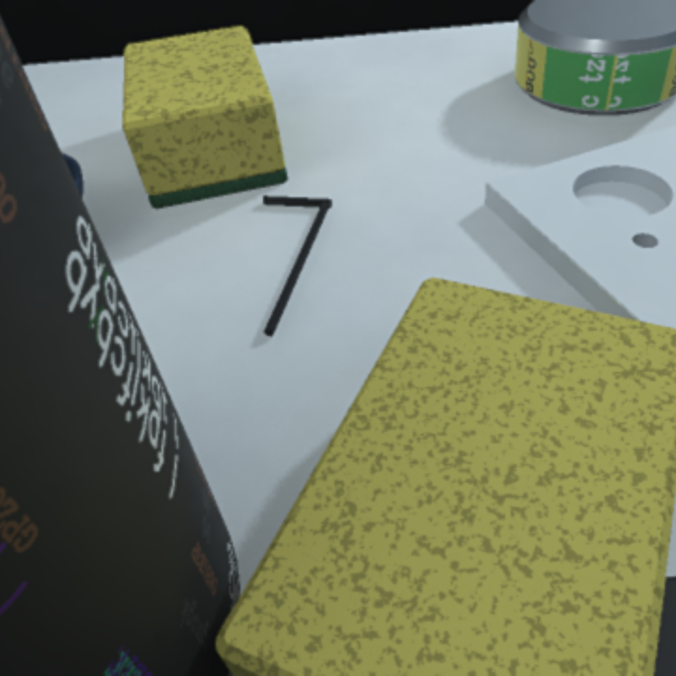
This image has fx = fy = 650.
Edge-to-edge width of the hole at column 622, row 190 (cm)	4
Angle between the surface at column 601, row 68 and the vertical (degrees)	0
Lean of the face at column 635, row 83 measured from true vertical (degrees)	0
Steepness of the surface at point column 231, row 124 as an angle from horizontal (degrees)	90
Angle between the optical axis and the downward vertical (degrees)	46
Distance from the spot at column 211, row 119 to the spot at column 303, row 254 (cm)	7
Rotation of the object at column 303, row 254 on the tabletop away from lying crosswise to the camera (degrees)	76
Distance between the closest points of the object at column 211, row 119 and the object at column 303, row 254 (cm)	1
